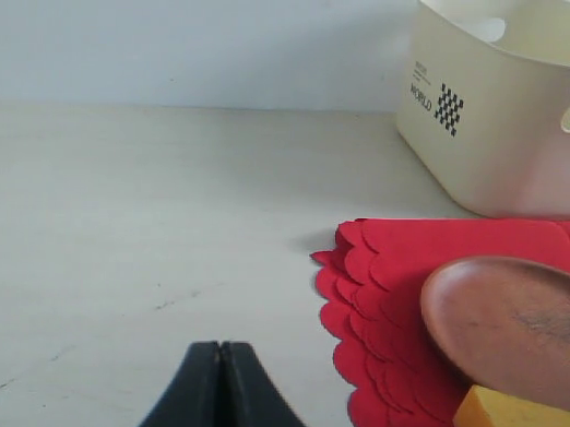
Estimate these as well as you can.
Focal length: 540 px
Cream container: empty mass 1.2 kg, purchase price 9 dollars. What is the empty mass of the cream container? 1.2 kg
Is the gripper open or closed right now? The gripper looks closed, with its dark fingers together.
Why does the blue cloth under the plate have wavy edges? The cloth is actually red, and its edges are cut in a scalloped shape.
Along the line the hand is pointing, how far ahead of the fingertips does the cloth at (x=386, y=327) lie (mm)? 218 millimeters
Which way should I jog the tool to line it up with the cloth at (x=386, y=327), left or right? Right
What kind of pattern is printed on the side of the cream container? It has a small black checkered pattern printed on it.
